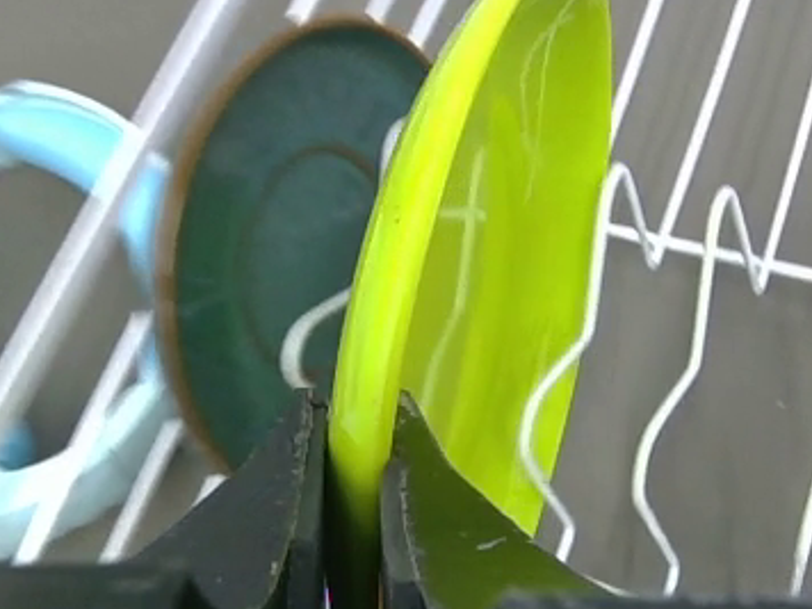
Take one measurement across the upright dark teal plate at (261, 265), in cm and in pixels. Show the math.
Actual size ≈ 11.7 cm
Edges: (187, 427), (338, 18)
Size in the image = √((338 − 187)² + (427 − 18)²) = 436 px
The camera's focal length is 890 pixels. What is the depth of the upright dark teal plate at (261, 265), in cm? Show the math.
Distance from the camera = focal length × actual size ÷ size in the image = 890 × 11.7 ÷ 436 = 23.9 cm
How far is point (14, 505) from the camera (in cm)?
27.4
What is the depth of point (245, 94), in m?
0.23
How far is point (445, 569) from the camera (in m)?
0.08
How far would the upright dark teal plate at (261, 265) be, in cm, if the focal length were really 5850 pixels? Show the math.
Distance from the camera = focal length × actual size ÷ size in the image = 5850 × 11.7 ÷ 436 = 157.0 cm
